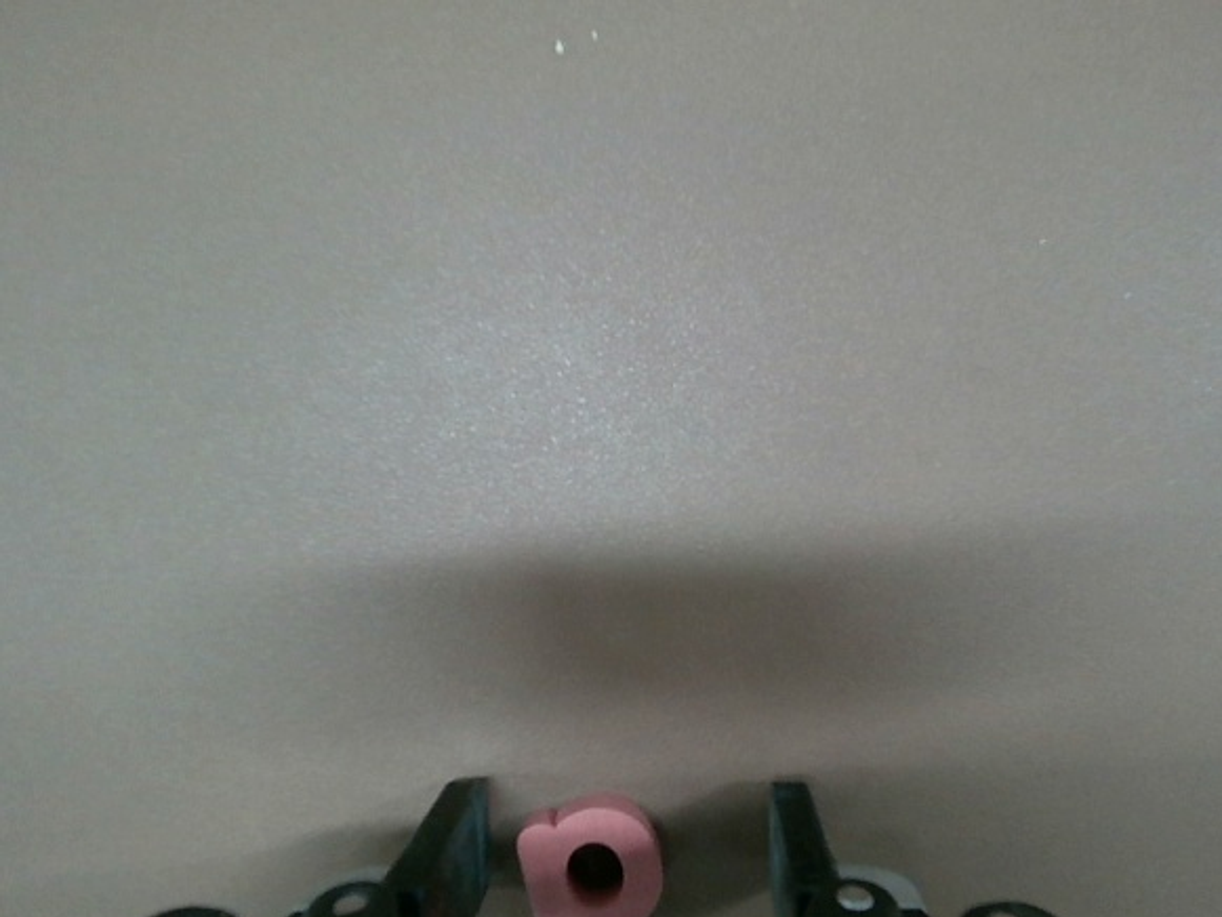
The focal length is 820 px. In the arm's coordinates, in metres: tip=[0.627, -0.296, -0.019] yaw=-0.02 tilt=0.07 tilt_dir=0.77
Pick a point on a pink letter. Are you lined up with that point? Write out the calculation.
Pink letter: at (592, 863)
Spot straight below the gripper: (628, 822)
Error right in the picture ≈ -0.007 m
Error up in the picture ≈ -0.004 m
Picture right, in the arm's axes = (cos(yaw), sin(yaw)) = (cos(-0.02), sin(-0.02)) = (1.000, -0.020)
Picture up, in the arm's axes = (-sin(yaw), cos(yaw)) = (0.020, 1.000)
Move = error right · picture right + error up · picture up = -0.007 · (1.000, -0.020) + (-0.004) · (0.020, 1.000) = (-0.007, -0.004) m
Goal = tip + move = (0.627, -0.296) + (-0.007, -0.004) = (0.620, -0.300) m
Distance to move = √((-0.007)² + (-0.004)²) = 0.008 m
Lined up (within 0.02 m)? 0.008 < 0.02, so yes
